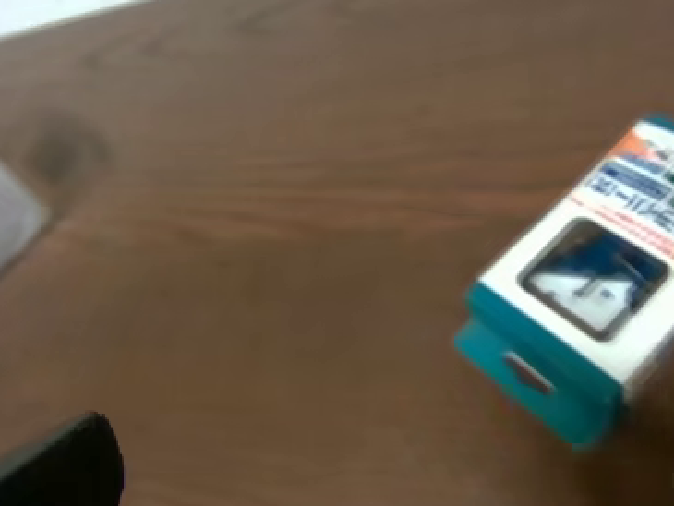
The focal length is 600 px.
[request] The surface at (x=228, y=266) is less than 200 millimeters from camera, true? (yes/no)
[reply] no
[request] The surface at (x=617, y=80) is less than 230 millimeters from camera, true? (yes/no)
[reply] no
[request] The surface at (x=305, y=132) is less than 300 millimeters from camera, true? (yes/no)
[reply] no
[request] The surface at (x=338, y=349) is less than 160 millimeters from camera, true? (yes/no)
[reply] no
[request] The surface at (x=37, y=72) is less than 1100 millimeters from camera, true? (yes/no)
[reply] yes
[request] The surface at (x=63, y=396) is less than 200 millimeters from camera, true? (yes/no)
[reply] no
